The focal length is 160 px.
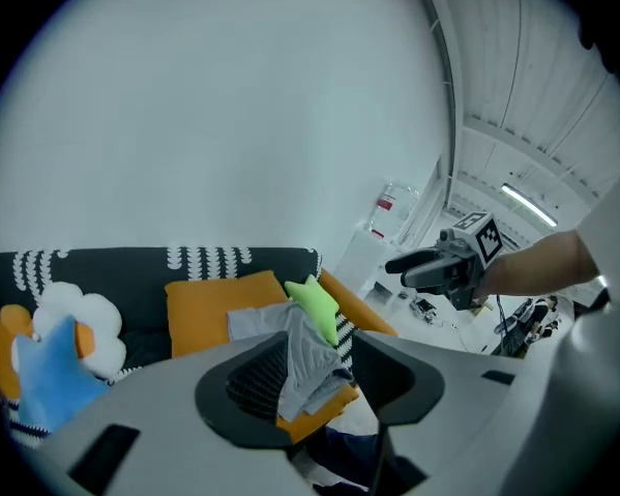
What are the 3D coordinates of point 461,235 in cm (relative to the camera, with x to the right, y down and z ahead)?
(25.6, -2.4, 20.1)

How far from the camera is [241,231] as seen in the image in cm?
60.7

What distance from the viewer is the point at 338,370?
0.28 m

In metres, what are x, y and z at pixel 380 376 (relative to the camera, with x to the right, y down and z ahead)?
(0.034, 0.064, 0.059)

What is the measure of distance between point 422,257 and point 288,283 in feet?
1.97

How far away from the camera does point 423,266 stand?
0.673 feet

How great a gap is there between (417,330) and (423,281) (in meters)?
2.35

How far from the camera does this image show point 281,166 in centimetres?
56.4

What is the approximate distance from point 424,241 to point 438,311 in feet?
8.25

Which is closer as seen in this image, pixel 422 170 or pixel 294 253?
pixel 294 253

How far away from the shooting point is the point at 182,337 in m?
0.26

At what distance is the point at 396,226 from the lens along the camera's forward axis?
1.07 m

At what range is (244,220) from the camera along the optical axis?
59.2cm

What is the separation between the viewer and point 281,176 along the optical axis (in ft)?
1.93

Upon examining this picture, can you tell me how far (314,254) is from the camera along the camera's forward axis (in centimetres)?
91.9

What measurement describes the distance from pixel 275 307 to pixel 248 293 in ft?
0.38

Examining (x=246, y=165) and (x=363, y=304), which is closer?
(x=246, y=165)

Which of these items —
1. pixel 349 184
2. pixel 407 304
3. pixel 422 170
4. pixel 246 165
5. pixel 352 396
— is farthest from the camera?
pixel 407 304

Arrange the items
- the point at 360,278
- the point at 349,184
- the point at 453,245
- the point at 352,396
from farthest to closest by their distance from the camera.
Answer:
the point at 360,278 > the point at 349,184 > the point at 352,396 > the point at 453,245

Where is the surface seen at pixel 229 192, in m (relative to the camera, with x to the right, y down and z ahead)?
(-0.279, -0.195, 0.497)

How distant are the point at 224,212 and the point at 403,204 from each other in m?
1.10

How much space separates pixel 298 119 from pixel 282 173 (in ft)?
0.71

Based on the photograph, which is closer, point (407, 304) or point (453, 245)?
point (453, 245)
